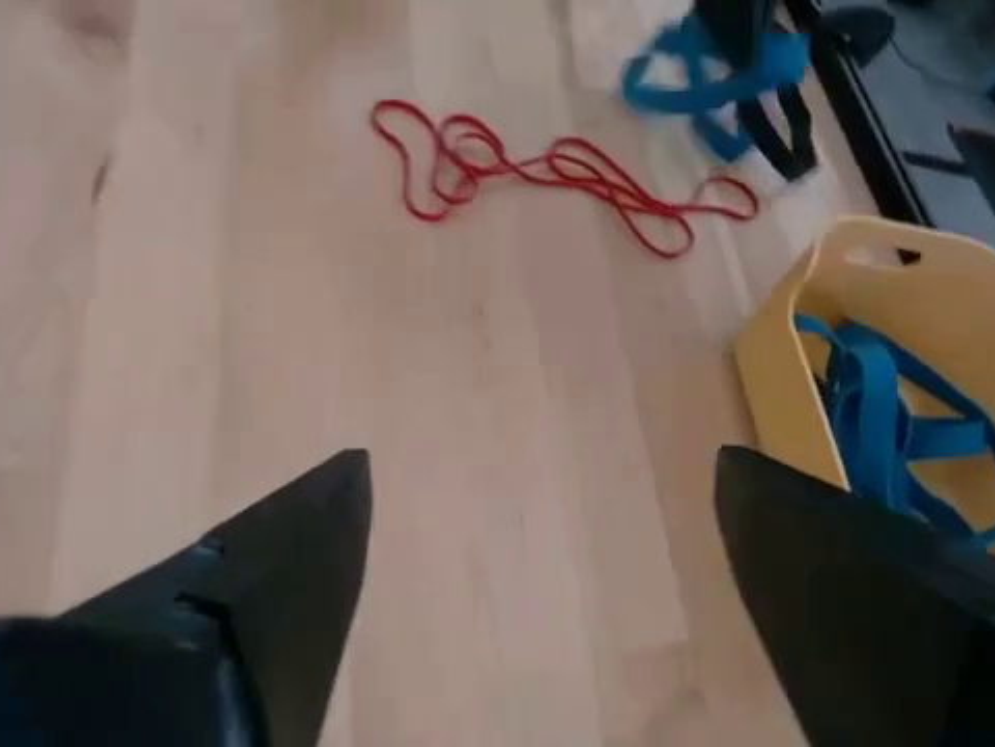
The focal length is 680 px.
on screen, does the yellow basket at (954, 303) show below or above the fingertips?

Above

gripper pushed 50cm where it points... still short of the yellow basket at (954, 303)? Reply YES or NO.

NO

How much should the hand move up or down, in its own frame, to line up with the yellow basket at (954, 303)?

Down 3.7cm

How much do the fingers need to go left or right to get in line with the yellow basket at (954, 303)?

Right 24.6cm

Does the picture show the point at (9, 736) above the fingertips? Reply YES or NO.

NO

